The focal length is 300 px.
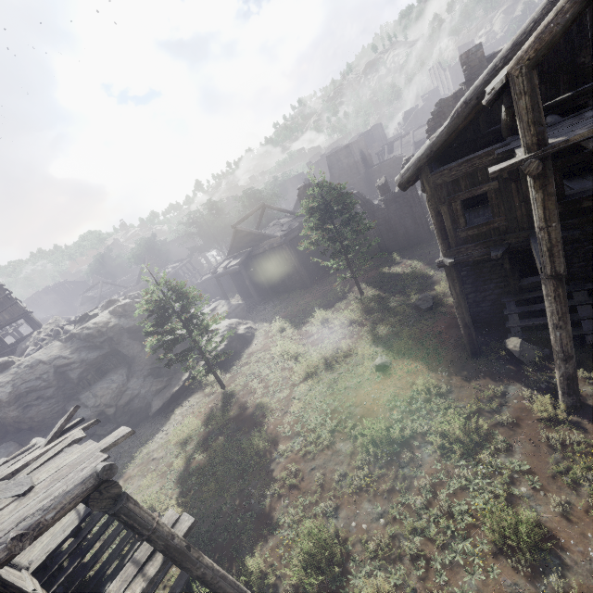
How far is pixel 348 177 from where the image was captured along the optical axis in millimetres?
44094

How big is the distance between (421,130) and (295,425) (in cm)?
5415

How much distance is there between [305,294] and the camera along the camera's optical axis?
26.7 meters

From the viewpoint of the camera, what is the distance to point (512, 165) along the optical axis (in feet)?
20.4

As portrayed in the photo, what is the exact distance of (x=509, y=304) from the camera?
39.4ft

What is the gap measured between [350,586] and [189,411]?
12654 mm

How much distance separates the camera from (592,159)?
10.8 m

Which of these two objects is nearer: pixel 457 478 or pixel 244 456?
pixel 457 478

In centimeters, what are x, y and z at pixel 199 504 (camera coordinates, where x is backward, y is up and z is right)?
(-1103, -774, -360)

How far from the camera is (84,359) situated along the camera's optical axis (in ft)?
63.7

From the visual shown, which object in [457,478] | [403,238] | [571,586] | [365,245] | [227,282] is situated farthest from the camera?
[227,282]

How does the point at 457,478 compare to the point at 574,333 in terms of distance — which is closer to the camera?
the point at 457,478

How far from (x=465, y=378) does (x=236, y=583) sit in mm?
9549

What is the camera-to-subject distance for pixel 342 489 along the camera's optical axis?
929cm

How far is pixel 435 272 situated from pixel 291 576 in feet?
57.6

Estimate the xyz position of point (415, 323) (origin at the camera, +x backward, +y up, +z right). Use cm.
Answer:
(-1555, -143, 624)

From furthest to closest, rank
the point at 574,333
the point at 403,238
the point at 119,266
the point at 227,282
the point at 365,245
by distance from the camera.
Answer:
the point at 119,266, the point at 227,282, the point at 365,245, the point at 403,238, the point at 574,333

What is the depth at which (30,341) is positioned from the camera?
2395cm

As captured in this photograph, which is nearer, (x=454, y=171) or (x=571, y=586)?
(x=571, y=586)

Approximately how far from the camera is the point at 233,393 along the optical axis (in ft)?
55.4

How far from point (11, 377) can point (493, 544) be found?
82.1 feet

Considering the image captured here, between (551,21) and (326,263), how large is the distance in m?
15.9

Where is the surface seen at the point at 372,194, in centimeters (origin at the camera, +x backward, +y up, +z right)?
(-4472, 1544, 1153)
